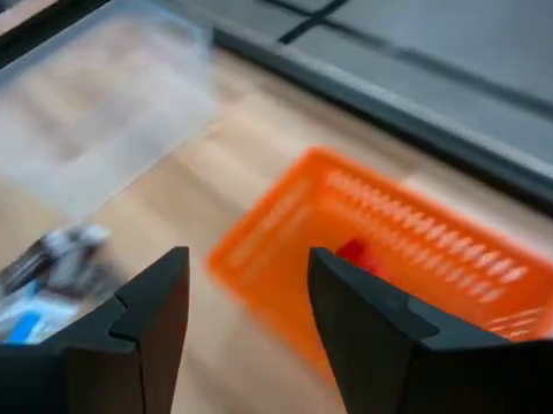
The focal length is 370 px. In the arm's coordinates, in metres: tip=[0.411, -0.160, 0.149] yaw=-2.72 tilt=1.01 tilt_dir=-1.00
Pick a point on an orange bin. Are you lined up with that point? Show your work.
Orange bin: at (333, 205)
Spot straight below the gripper: (297, 378)
Gap right in the picture ≈ 0.040 m
Gap up in the picture ≈ 0.111 m
Picture right, in the arm's axes = (cos(yaw), sin(yaw)) = (cos(-2.72), sin(-2.72)) = (-0.912, -0.409)
Picture up, in the arm's axes = (-sin(yaw), cos(yaw)) = (0.409, -0.912)
Move = gap right · picture right + gap up · picture up = 0.040 · (-0.912, -0.409) + 0.111 · (0.409, -0.912) = (0.009, -0.118) m
Target = tip + move = (0.411, -0.160) + (0.009, -0.118) = (0.420, -0.278) m
Length of the move = √(0.009² + (-0.118)²) = 0.118 m
Lined up (within 0.02 m)? 0.118 ≥ 0.02, so no
